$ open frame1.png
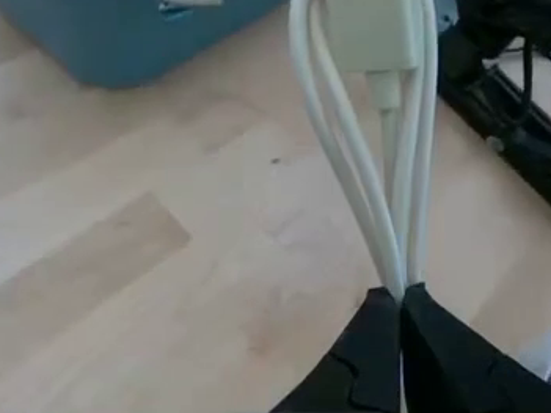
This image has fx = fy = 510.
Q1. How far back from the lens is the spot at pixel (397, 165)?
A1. 9.9 cm.

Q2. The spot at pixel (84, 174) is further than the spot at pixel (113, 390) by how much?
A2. 6.1 cm.

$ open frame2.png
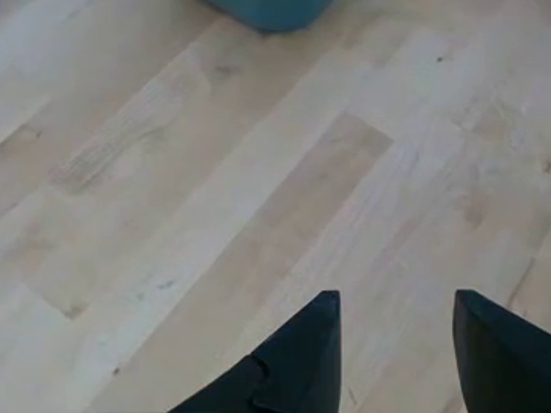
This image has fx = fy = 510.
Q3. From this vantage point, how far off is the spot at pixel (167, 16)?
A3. 45.9 cm.

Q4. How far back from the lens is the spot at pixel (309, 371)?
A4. 6.9 cm.

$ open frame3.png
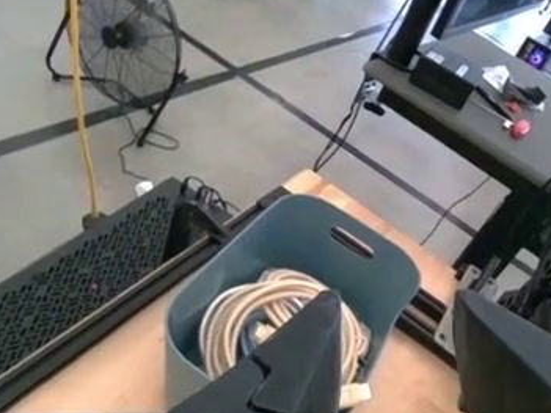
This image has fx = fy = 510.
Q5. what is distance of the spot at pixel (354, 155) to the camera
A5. 259.0 cm.

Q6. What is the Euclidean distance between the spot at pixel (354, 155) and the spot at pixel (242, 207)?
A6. 78.1 cm.

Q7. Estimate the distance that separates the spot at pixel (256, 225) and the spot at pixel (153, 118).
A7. 174.2 cm.

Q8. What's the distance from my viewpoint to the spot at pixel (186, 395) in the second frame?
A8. 33.8 cm.

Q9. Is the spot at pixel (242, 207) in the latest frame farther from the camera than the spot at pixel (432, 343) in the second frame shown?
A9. Yes.

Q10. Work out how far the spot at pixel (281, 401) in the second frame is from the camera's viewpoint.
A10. 6.2 cm.

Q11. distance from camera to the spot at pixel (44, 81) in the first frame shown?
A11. 40.3 cm.

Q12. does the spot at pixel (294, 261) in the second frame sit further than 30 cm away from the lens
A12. Yes.

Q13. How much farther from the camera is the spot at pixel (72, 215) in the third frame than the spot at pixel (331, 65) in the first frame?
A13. 171.1 cm.

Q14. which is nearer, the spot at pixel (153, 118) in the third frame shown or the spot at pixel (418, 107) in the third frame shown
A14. The spot at pixel (418, 107) in the third frame shown.

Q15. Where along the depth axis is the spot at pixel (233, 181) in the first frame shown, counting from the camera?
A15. 39.9 cm.

